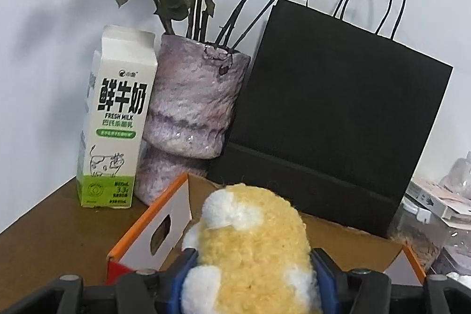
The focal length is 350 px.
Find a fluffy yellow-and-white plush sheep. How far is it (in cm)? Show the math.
Position in the image: (252, 270)
Opposite edges: (189, 272), (312, 265)
Span in the image = √((312 − 189)² + (272 − 265)²) = 123 px
Actual span ≈ 4.4 cm
Distance from the camera = focal length × actual span ÷ span in the image = 350 × 4.4 ÷ 123 = 12.5 cm
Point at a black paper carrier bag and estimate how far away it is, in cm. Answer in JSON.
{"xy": [332, 120], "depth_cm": 44.1}
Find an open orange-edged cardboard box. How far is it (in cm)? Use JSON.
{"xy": [156, 228], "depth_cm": 34.8}
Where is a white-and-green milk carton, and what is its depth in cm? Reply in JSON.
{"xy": [116, 125], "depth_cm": 40.3}
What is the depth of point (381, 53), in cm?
41.2
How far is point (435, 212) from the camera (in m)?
0.450
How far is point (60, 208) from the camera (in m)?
0.402
